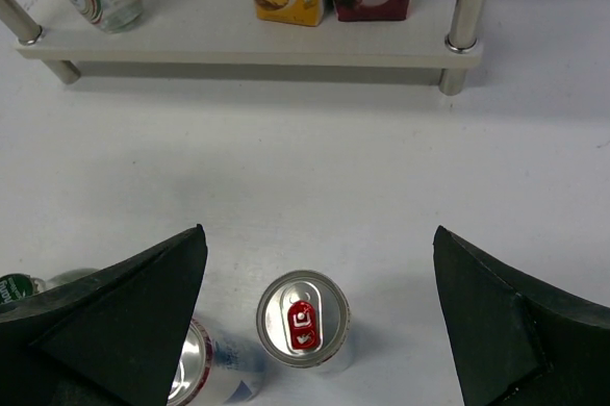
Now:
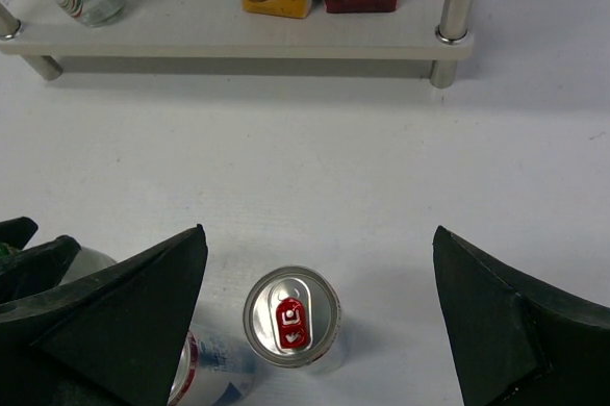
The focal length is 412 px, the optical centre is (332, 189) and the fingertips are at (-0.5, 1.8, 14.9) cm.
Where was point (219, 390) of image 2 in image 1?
[231, 388]
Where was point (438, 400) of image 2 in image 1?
[443, 402]
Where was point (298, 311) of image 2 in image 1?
[308, 314]
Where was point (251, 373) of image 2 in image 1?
[261, 372]
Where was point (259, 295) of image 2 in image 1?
[272, 297]
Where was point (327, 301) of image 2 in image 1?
[336, 304]
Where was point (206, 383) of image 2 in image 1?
[219, 381]
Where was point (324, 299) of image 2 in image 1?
[333, 302]
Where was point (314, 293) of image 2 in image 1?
[324, 296]
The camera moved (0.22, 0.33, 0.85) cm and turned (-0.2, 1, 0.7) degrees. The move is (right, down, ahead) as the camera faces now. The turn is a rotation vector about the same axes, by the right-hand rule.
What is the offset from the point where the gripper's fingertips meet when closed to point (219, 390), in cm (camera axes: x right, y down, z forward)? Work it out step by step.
In image 1: (231, 388)
Lens distortion: small
Without the rotation = (231, 388) rotated by (0.2, -1, -0.7) degrees = (226, 388)
Parallax in x = 226 - 219 = 7 px, too small to triangulate
Depth by eye ~ 25.4 cm
Right of the camera ~ -7.1 cm
Down from the camera ~ 12.5 cm
Offset = (right, down, depth) - fingertips = (-7.1, 12.5, 25.4) - (-0.5, 1.8, 14.9) = (-6.6, 10.7, 10.5) cm
Is that point where the fingertips would close? no
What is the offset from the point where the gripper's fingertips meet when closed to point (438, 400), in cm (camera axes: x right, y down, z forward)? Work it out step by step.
In image 1: (443, 402)
Lens distortion: small
Without the rotation = (443, 402) rotated by (0.2, -1, -0.7) degrees = (438, 398)
Parallax in y = 398 - 400 = -2 px, too small to triangulate
Depth by eye ~ 30.8 cm
Right of the camera ~ 8.1 cm
Down from the camera ~ 15.9 cm
Offset = (right, down, depth) - fingertips = (8.1, 15.9, 30.8) - (-0.5, 1.8, 14.9) = (8.6, 14.1, 15.9) cm
Is that point where the fingertips would close? no
